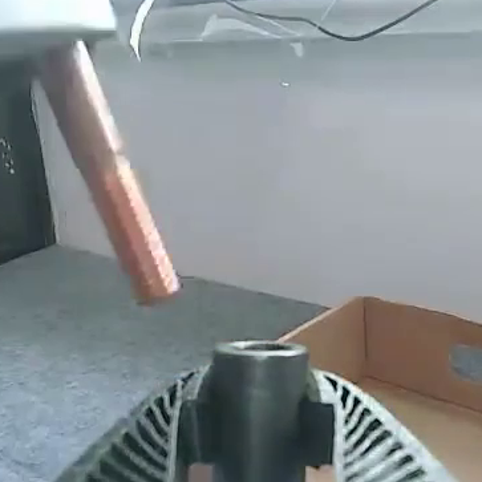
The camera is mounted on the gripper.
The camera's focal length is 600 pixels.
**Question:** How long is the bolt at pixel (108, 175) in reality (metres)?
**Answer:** 0.051 m

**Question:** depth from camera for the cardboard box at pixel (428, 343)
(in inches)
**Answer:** 16.8 in

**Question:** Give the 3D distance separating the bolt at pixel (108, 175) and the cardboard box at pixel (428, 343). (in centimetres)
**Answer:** 33.7 cm

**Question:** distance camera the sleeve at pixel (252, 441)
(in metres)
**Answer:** 0.110 m

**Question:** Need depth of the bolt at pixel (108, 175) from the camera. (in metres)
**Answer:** 0.120 m

